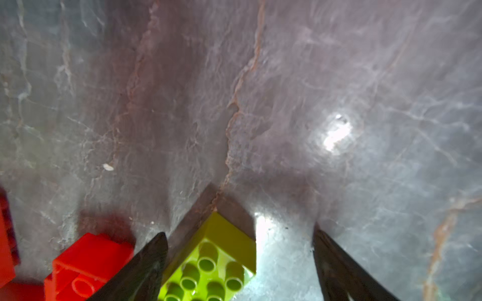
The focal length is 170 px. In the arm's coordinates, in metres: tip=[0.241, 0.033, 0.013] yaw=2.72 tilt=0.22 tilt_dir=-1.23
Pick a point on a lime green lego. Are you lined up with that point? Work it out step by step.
Lime green lego: at (213, 268)
Where the gripper would land: (236, 242)
Offset right in the picture ≈ -0.008 m
Offset up in the picture ≈ 0.001 m
Picture right, in the arm's axes = (cos(yaw), sin(yaw)) = (cos(2.72), sin(2.72)) = (-0.912, 0.409)
Picture up, in the arm's axes = (-sin(yaw), cos(yaw)) = (-0.409, -0.912)
Move = offset right × picture right + offset up × picture up = -0.008 × (-0.912, 0.409) + 0.001 × (-0.409, -0.912) = (0.007, -0.004) m
New position = tip + move = (0.241, 0.033) + (0.007, -0.004) = (0.248, 0.029) m
Distance to move = √(0.007² + (-0.004)²) = 0.008 m
Lined up (within 0.02 m)? 0.008 < 0.02, so yes
